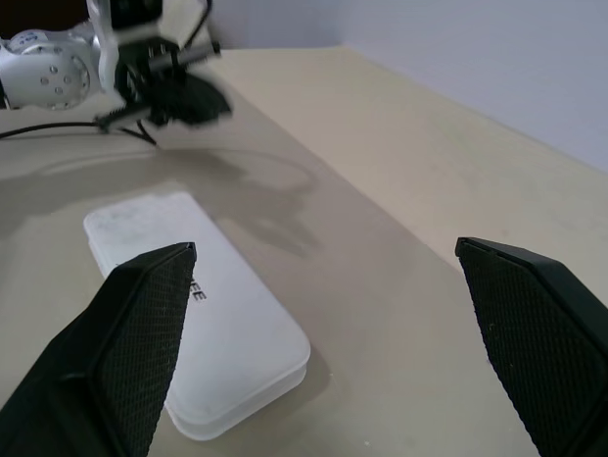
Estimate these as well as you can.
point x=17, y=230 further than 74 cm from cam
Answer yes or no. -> no
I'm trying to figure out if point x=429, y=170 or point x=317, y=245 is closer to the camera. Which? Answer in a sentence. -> That would be point x=317, y=245.
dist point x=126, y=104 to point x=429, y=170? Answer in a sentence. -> It comes to 37.3 cm.
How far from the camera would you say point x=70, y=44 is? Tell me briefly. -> 31.9 cm.
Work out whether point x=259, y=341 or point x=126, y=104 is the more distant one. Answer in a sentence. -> It would be point x=126, y=104.
